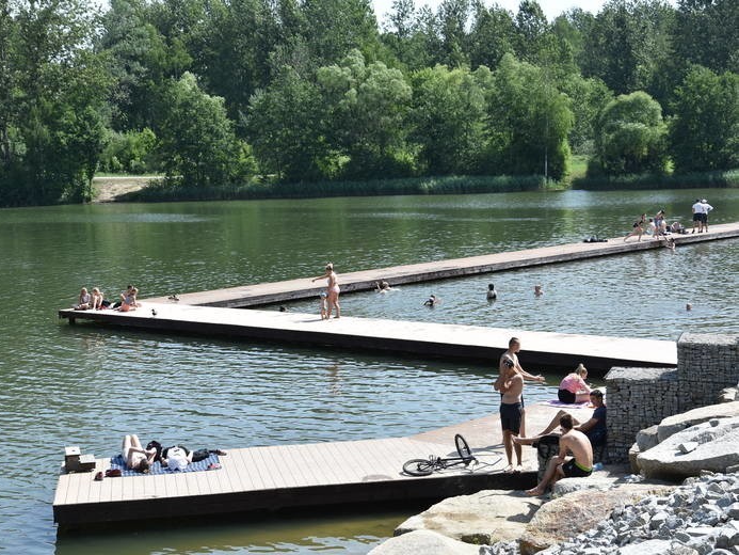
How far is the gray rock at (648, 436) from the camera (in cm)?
1346.1
